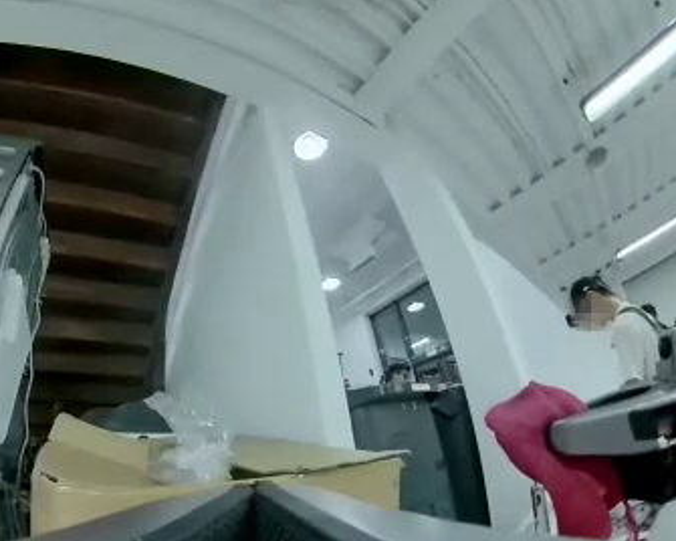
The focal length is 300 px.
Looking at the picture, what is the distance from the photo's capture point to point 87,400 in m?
1.463

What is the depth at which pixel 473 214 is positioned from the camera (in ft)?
10.213

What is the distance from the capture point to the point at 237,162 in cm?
152.2

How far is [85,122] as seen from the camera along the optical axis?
45.46 inches

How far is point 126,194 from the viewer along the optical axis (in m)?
1.408

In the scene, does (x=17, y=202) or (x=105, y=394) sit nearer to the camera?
(x=17, y=202)

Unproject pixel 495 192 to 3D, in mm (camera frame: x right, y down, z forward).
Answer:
(1497, -759, 2934)

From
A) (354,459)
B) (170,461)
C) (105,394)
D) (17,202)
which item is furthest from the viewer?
(105,394)

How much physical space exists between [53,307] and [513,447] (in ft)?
6.958

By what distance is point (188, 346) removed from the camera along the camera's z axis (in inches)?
63.31

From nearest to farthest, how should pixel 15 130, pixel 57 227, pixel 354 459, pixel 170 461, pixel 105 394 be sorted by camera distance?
pixel 170 461, pixel 354 459, pixel 15 130, pixel 57 227, pixel 105 394

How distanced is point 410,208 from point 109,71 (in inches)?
67.67

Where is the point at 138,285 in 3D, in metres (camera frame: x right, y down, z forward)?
(-1.216, 0.051, 1.614)

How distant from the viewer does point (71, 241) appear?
125.7 cm

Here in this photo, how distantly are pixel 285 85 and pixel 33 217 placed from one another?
4.060ft

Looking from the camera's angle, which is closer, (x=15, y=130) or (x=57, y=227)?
(x=15, y=130)

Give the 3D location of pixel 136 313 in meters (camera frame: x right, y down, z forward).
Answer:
(-1.260, 0.235, 1.624)

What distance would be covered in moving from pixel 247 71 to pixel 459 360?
5.272ft

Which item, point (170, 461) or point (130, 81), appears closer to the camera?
point (170, 461)

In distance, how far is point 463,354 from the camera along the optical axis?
1.344 meters

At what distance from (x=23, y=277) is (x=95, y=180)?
927 millimetres

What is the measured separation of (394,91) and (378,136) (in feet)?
0.871

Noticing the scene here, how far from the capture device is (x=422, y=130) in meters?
2.185
